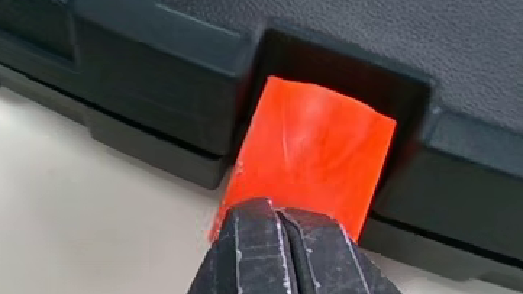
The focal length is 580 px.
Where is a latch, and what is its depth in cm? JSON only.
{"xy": [310, 148], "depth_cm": 10.7}
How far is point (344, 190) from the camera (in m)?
0.11
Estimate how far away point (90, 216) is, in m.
0.15
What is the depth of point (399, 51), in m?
0.11
